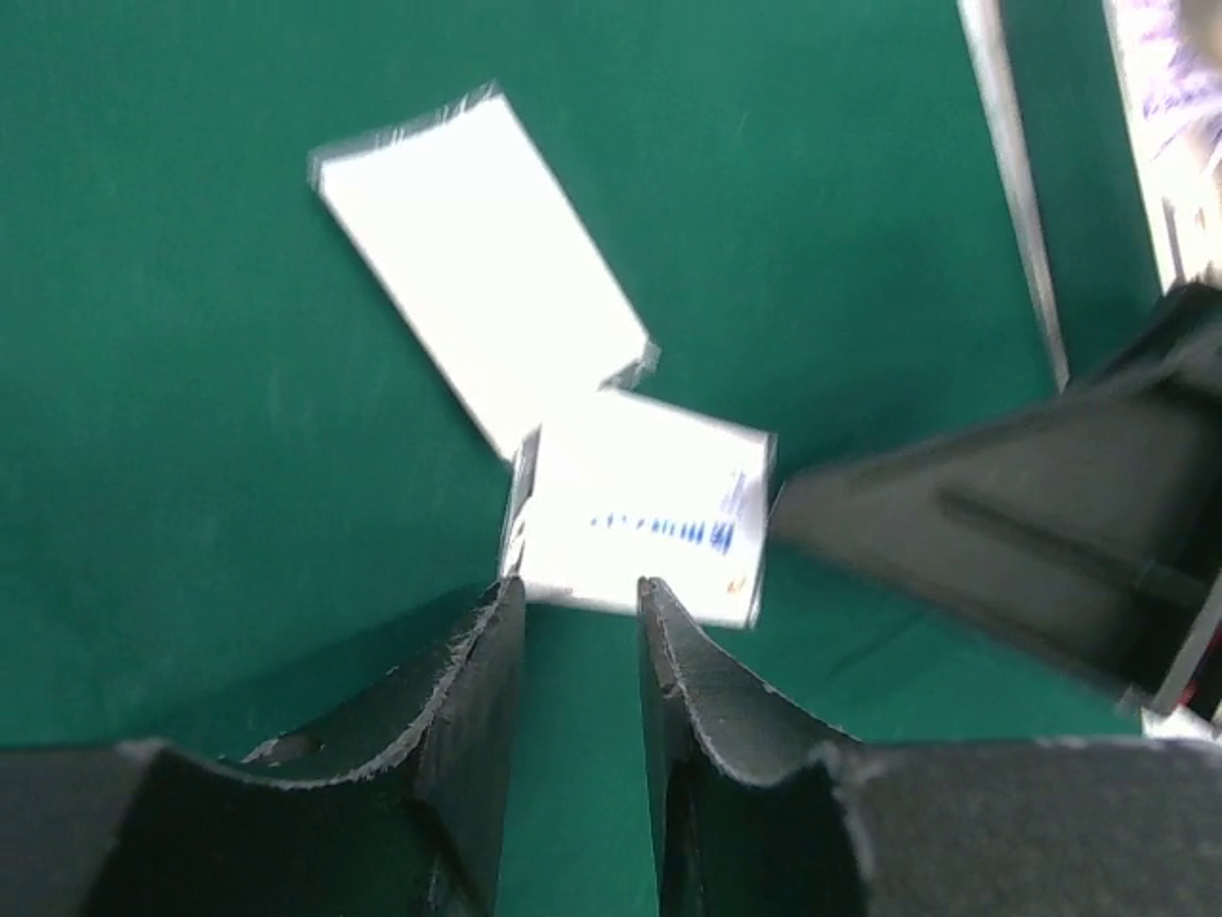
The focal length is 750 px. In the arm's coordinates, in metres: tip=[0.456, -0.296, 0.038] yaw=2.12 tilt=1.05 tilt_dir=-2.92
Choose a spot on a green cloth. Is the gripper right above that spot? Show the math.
Green cloth: pixel (243, 469)
Where the gripper would land: (545, 584)
Offset right in the image ≈ -0.061 m
Offset up in the image ≈ 0.021 m
Image right, in the arm's axes = (cos(yaw), sin(yaw)) = (cos(2.12), sin(2.12)) = (-0.522, 0.853)
Image up, in the arm's axes = (-sin(yaw), cos(yaw)) = (-0.853, -0.522)
Move = offset right · image right + offset up · image up = -0.061 · (-0.522, 0.853) + 0.021 · (-0.853, -0.522) = (0.014, -0.063) m
New position = tip + move = (0.456, -0.296) + (0.014, -0.063) = (0.470, -0.359) m
Length of the move = √(0.014² + (-0.063)²) = 0.065 m
Lined up (within 0.02 m)? 0.065 ≥ 0.02, so no
